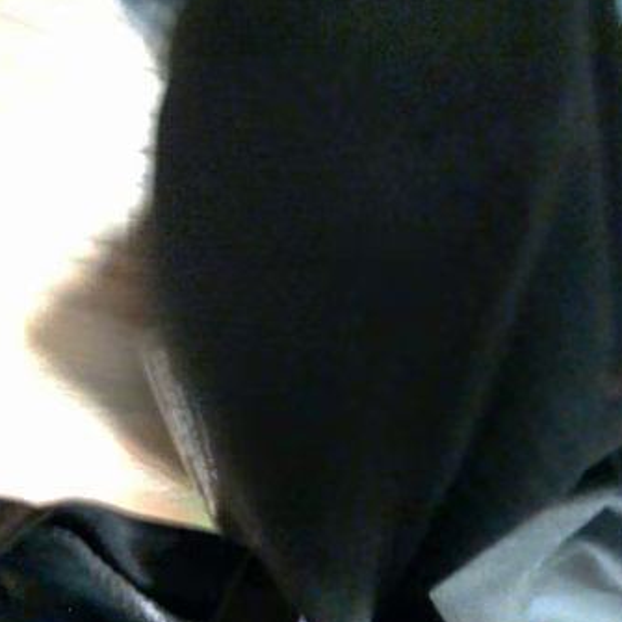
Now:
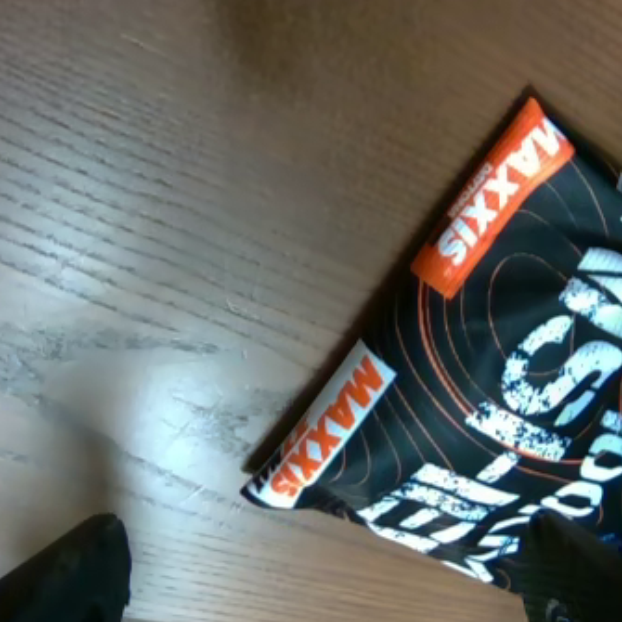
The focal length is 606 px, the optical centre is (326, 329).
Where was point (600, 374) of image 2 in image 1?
out of view
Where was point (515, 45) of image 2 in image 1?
out of view
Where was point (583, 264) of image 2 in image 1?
out of view
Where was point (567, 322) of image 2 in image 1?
out of view
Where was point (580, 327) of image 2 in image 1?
out of view
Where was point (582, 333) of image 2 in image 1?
out of view
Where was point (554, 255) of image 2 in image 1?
out of view
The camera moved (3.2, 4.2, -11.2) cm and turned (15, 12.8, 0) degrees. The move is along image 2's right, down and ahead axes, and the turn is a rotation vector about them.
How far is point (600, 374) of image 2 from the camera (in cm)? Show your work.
Match in image 1: out of view, so can't triangulate
Depth by eye ~ 22.8 cm
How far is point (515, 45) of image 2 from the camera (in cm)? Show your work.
Match in image 1: out of view, so can't triangulate
Depth by eye ~ 20.9 cm
